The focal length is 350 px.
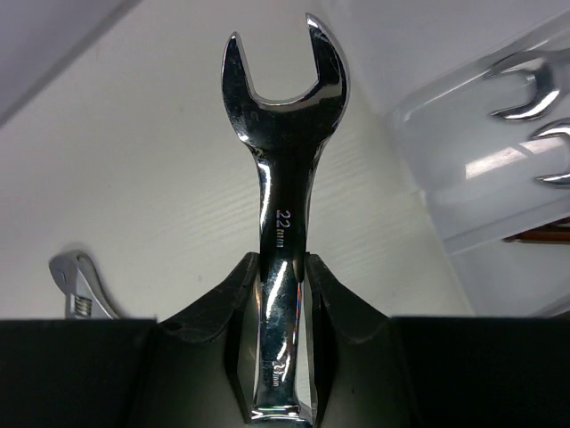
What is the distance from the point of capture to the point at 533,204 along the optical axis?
0.590 feet

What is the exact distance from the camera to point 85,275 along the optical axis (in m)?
0.305

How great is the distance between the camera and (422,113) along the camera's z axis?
19.6 centimetres

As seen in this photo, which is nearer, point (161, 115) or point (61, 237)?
point (161, 115)

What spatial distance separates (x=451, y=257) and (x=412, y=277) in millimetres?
25

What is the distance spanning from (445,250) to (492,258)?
2.4 cm

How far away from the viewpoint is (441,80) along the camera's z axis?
0.191m

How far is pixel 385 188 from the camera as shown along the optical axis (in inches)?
8.32

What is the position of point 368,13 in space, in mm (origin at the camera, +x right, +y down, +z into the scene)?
(50, -116, 203)

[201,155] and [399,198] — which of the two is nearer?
[399,198]

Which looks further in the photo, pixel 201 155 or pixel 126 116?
pixel 126 116

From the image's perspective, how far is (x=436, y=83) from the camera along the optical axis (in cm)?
19.2

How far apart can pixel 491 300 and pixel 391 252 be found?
0.059 metres

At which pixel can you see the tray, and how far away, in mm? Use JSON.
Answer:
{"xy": [463, 168], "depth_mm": 192}

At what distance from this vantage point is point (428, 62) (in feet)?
0.632

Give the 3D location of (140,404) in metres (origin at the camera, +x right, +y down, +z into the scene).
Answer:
(-0.013, 0.017, 0.031)

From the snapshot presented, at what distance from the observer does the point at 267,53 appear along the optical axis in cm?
23.1

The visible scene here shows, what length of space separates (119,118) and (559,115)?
0.965ft
